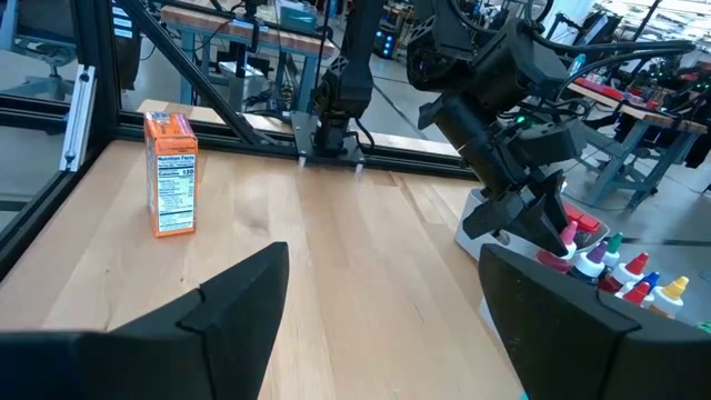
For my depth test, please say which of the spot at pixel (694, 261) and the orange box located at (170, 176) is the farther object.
spot at pixel (694, 261)

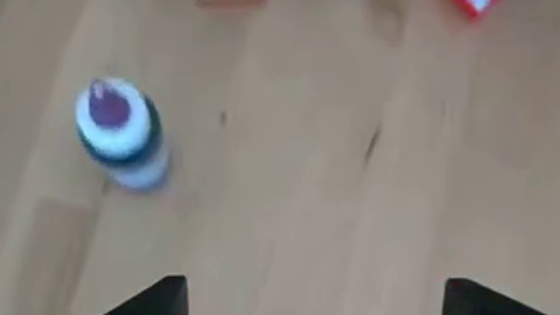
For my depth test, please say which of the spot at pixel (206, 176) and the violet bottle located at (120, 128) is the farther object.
spot at pixel (206, 176)

